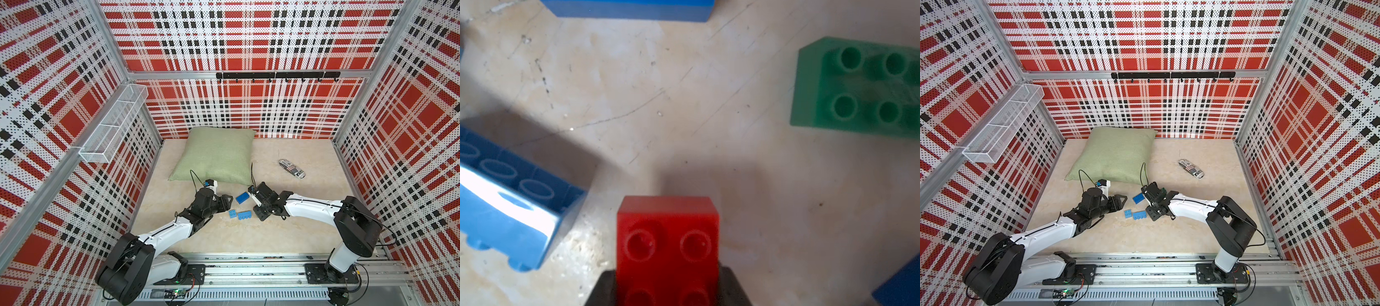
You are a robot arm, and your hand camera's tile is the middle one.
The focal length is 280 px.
Q: Are you pointing at the red brick at pixel (667, 233) closely enough that the miss is under 1 centimeter? True or false?
A: False
